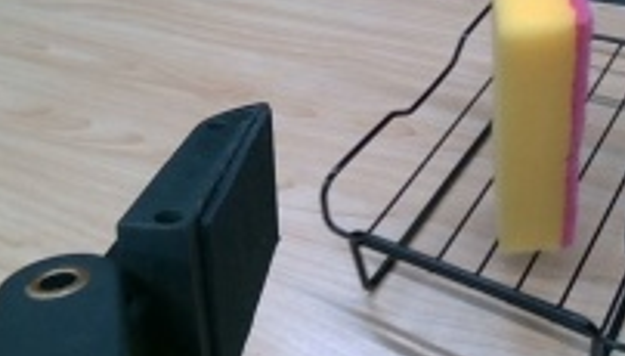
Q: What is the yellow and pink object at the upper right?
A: A sponge
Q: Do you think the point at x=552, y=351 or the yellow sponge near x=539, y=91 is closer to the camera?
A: the yellow sponge near x=539, y=91
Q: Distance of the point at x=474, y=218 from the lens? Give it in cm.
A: approx. 33.6 centimetres
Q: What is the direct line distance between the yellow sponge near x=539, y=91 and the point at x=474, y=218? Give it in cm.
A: approx. 13.4 centimetres
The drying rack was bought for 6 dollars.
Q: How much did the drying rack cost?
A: The drying rack cost 6 dollars.
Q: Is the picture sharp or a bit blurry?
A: A bit blurry
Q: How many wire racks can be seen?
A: One
